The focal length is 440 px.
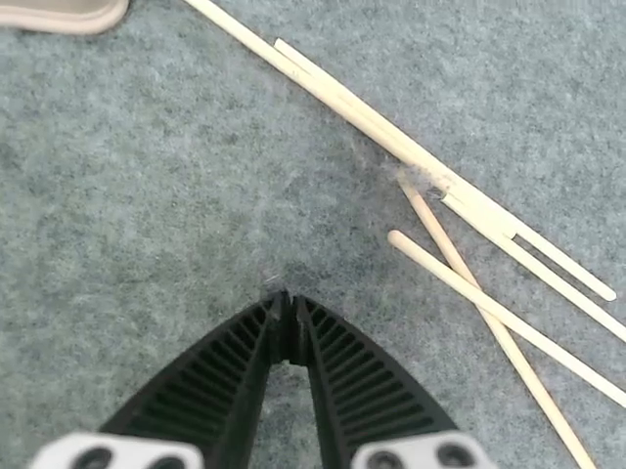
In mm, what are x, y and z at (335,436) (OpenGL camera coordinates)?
(2, -36, -79)

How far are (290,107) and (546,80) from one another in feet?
0.49

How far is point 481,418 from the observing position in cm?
17.9

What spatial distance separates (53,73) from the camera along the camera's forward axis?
155 mm

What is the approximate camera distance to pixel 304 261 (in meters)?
0.17

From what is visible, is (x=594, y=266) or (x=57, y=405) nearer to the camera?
(x=57, y=405)

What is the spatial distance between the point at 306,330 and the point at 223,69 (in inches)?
4.51

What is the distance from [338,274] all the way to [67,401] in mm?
98

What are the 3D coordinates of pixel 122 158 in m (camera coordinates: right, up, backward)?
(-0.071, 0.027, -0.156)

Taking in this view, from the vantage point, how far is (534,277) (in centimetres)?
20.5

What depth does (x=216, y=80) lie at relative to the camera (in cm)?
17.5

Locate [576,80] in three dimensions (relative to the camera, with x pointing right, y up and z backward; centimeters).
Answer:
(14.3, 8.7, -24.9)

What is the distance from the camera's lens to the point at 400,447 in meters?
0.07

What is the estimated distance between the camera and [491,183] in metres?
0.21

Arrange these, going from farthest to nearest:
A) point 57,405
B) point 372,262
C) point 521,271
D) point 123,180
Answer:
point 521,271, point 372,262, point 123,180, point 57,405

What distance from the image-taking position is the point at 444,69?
21.7cm

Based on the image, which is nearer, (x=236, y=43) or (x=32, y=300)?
(x=32, y=300)

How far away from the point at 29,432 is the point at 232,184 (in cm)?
10.0

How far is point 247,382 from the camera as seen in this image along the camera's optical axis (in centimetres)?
9.6

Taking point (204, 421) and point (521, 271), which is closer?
point (204, 421)

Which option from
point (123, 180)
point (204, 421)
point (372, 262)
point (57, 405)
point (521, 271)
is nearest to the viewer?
point (204, 421)

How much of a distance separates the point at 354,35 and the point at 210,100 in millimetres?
76
